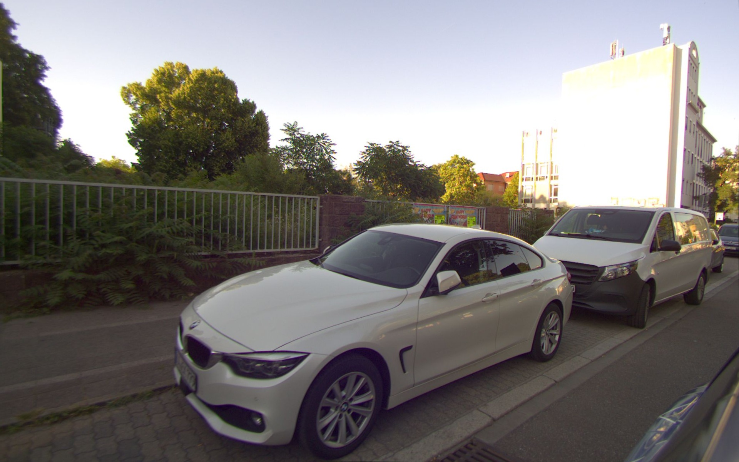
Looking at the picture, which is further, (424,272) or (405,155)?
(405,155)

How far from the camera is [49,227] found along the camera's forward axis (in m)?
5.38

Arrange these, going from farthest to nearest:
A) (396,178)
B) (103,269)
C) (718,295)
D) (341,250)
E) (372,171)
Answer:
(396,178) > (372,171) > (718,295) > (103,269) > (341,250)

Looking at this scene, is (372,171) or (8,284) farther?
(372,171)

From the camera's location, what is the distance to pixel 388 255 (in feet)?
15.4

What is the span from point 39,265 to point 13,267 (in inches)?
13.7

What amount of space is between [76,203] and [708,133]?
262 feet

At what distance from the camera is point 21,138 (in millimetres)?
19897

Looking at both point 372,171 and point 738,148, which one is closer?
point 372,171

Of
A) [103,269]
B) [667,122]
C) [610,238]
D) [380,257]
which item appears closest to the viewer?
[380,257]

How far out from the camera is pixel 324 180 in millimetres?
22707

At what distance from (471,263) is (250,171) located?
1038cm

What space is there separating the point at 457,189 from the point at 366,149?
171 feet

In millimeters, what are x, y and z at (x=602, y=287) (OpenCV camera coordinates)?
(3493, 855, 5619)

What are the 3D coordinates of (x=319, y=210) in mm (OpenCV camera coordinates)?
(-949, -333, 8034)

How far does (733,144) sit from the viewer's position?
149ft

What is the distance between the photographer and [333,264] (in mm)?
3953

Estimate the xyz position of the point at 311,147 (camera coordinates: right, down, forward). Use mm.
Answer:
(-3129, -4465, 22412)

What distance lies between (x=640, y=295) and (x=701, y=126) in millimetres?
67833

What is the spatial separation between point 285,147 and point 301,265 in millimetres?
19450

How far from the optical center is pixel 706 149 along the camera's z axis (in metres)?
58.9

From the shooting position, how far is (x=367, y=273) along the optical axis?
4.57 metres

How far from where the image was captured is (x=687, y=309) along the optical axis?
7059 mm
